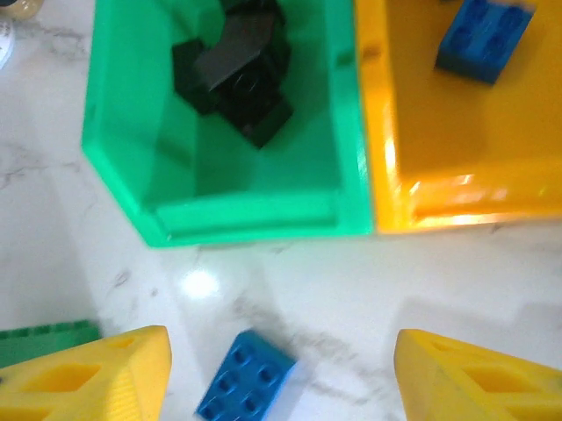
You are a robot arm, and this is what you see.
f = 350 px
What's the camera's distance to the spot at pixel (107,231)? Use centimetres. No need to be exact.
It's 23 centimetres away.
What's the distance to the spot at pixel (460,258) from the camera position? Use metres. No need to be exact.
The spot at pixel (460,258) sits about 0.17 metres away.
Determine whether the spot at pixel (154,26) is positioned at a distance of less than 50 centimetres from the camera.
Yes.
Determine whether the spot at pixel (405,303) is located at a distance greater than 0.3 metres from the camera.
No.
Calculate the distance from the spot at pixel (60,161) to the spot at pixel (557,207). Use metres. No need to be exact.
0.30 metres or so.
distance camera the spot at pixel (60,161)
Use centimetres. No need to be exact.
26 centimetres or so.
